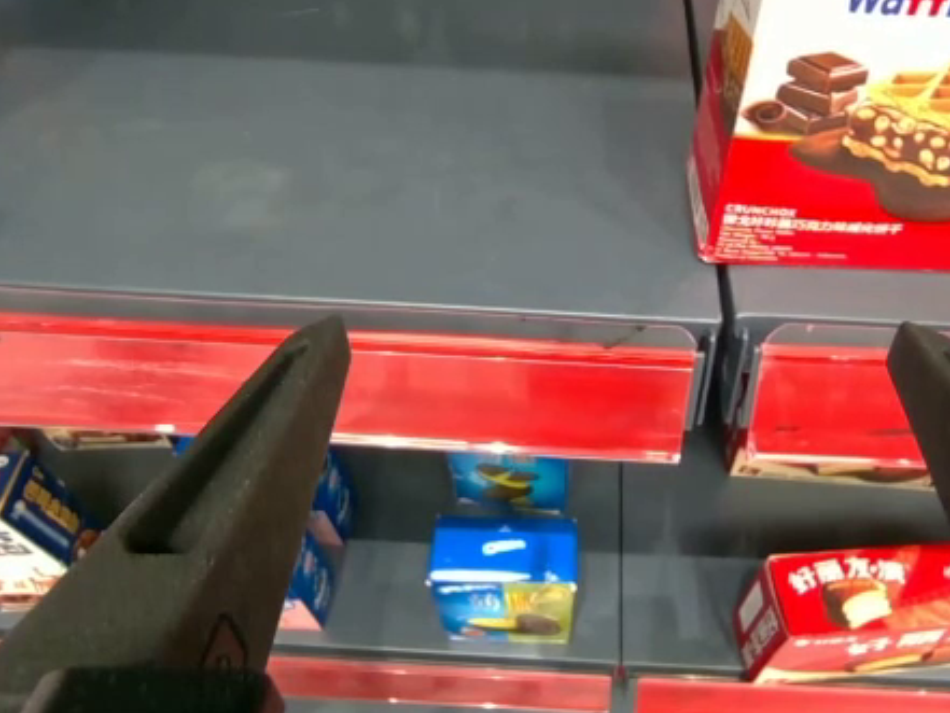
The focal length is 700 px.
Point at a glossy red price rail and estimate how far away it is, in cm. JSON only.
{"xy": [451, 393], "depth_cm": 22.3}
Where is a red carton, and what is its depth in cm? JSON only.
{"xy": [847, 612], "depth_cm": 46.5}
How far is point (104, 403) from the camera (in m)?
0.230
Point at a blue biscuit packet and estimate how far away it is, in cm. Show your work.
Pixel: (503, 561)
Endpoints: (429, 579), (576, 579)
Span in pixels = 576 - 429 = 147 px
Actual span ~ 9.6 cm
Depth = focal length * actual span / span in pixels = 700 * 9.6 / 147 = 45.7 cm
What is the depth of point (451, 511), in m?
0.603
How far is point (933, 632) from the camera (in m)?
0.465
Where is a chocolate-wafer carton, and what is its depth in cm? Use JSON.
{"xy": [910, 95], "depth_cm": 18.2}
